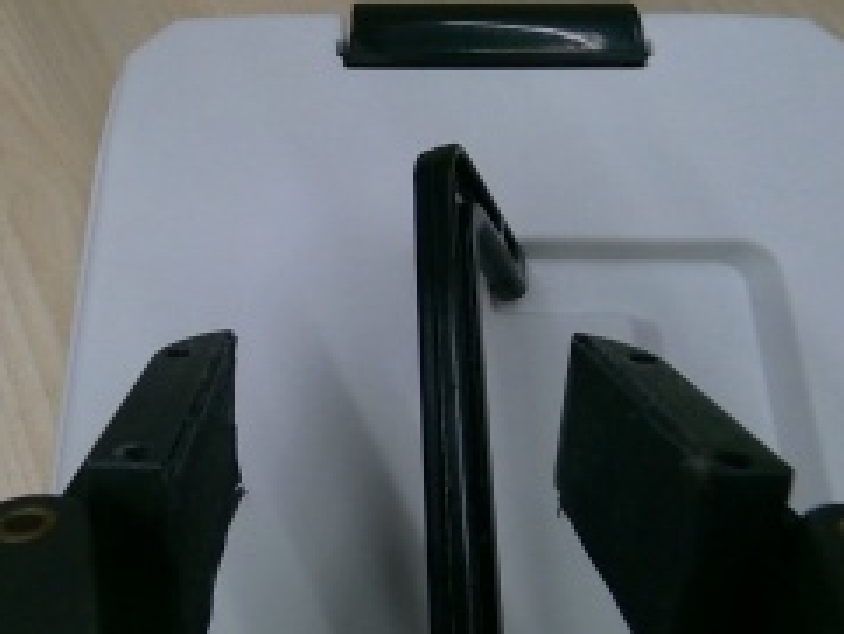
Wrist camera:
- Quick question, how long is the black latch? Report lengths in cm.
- 6.6 centimeters
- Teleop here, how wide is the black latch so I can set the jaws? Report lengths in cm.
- 1.4 centimeters
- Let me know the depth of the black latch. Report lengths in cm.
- 17.0 centimeters
